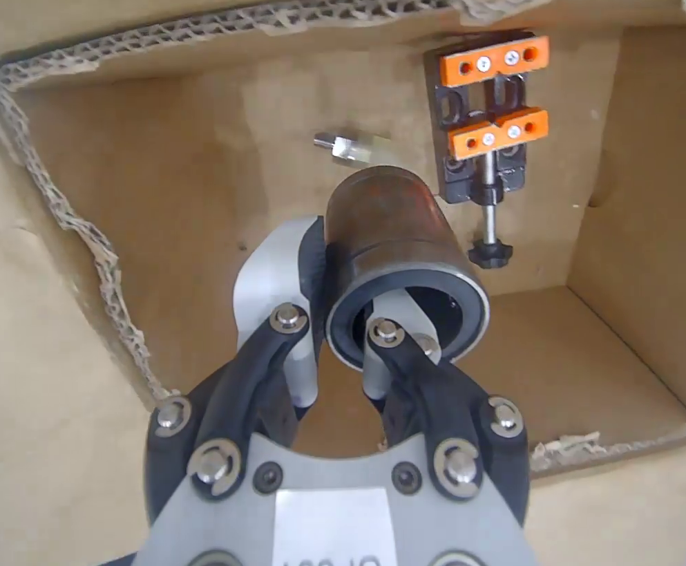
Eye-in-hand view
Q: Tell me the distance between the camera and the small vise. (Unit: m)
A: 0.187
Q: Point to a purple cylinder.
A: not in the image
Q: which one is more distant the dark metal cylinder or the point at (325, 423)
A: point at (325, 423)
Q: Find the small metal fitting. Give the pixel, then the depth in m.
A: (349, 146), 0.210 meters
